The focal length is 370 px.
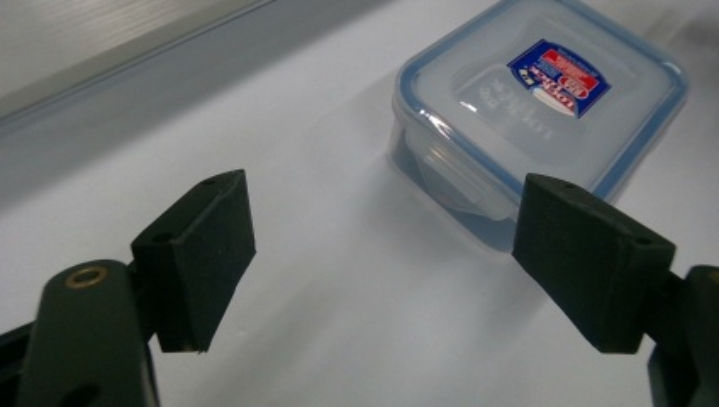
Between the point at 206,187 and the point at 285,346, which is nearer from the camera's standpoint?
the point at 206,187

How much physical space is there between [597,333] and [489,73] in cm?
10.7

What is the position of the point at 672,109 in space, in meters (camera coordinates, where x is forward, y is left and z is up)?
(0.154, -0.133, 0.039)

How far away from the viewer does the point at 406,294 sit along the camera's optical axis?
15.4 cm

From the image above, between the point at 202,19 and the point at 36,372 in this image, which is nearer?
the point at 36,372

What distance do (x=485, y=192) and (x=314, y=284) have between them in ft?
0.250

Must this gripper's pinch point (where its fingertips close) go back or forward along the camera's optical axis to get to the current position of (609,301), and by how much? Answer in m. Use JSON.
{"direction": "back", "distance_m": 0.037}

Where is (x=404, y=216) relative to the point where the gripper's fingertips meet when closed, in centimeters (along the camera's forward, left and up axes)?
(5.9, -1.1, 0.0)

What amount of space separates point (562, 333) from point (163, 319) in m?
0.152

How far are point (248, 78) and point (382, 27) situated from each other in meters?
0.093

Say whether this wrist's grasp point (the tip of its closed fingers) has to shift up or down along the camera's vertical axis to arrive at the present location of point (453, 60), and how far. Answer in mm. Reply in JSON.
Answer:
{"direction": "up", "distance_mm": 65}

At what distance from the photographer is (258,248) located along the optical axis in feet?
0.511

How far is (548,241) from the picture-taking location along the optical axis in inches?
3.64

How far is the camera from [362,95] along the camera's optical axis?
0.204 metres

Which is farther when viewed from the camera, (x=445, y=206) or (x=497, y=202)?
(x=445, y=206)

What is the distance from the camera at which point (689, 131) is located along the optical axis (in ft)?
0.729

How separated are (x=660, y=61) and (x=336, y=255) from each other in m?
0.172

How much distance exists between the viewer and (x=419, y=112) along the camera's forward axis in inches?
5.39

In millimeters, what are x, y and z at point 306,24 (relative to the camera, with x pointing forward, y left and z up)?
(227, 32, 111)

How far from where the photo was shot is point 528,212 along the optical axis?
0.099m

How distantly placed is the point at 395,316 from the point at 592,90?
0.123 meters

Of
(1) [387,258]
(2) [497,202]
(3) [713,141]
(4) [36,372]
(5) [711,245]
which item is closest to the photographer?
(4) [36,372]

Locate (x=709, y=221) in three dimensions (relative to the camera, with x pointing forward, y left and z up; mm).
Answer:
(192, -185, -10)

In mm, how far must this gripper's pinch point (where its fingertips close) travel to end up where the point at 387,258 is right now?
51

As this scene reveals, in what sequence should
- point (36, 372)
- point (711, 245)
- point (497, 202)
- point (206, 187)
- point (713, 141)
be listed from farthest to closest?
point (713, 141) → point (711, 245) → point (497, 202) → point (206, 187) → point (36, 372)

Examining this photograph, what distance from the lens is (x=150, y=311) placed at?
2.84 inches

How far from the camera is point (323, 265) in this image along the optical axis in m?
0.155
